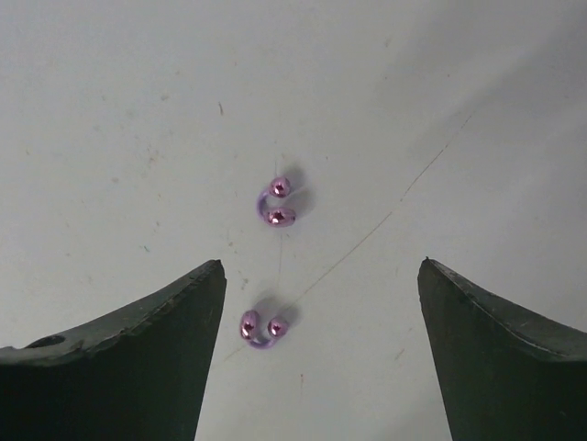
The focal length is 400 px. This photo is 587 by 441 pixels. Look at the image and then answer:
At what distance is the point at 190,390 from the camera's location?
112 mm

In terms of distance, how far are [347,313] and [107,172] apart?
179mm

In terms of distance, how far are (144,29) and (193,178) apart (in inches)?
3.87

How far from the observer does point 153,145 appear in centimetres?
25.8

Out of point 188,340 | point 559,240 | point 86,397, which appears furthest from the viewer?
point 559,240

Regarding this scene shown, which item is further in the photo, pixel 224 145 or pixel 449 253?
pixel 224 145

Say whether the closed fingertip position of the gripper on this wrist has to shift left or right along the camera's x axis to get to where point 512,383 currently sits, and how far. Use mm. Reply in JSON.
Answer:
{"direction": "right", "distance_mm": 32}

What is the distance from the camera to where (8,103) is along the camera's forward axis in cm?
27.5

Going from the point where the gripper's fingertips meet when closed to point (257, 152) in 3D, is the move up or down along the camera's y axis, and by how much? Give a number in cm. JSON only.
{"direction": "up", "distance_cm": 6.0}

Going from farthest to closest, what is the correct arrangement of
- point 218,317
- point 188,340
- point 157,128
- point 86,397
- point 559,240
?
point 157,128, point 559,240, point 218,317, point 188,340, point 86,397

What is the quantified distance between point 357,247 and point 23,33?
0.846ft

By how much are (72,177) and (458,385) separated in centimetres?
26.3

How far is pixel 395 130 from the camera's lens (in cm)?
23.0

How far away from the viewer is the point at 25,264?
281 millimetres

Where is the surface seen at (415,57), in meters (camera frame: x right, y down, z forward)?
(0.072, -0.095, 0.225)

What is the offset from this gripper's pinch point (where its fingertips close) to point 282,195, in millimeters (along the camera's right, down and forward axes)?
(-17, -33, 90)

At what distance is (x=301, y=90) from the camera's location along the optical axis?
0.239 metres

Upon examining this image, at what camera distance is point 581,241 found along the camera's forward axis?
21.4 cm

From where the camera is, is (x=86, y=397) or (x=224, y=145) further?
(x=224, y=145)

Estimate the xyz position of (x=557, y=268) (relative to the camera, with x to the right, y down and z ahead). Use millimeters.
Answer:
(154, 28, 217)

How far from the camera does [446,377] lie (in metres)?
0.113

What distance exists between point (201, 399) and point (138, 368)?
46 millimetres

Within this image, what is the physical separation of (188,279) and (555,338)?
96 mm

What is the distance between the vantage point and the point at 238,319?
0.838 ft

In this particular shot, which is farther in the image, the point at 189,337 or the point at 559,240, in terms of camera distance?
the point at 559,240

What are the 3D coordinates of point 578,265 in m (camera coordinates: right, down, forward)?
(0.165, 0.026, 0.215)

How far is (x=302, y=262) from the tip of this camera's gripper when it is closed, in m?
0.097
